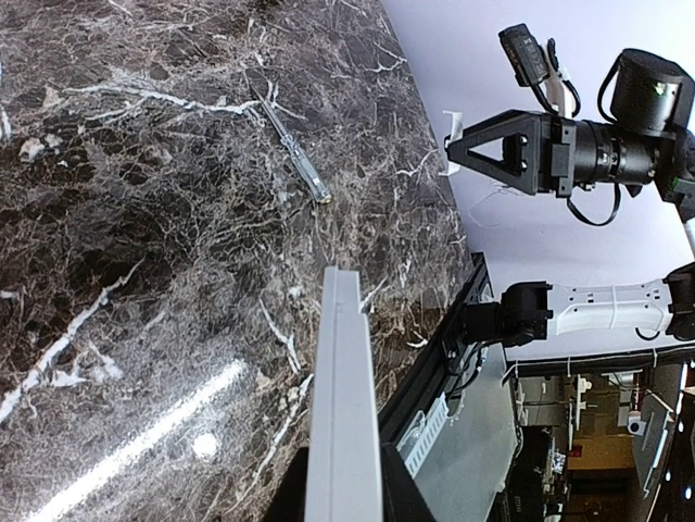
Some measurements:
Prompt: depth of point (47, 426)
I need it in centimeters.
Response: About 14.3 centimeters.

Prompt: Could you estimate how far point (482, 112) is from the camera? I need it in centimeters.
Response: About 61.8 centimeters.

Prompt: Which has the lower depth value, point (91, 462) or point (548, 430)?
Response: Point (91, 462).

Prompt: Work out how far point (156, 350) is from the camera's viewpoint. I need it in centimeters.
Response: About 20.7 centimeters.

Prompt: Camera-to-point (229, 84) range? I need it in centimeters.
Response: About 28.0 centimeters.

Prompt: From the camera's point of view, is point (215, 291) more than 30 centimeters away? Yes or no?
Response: No.

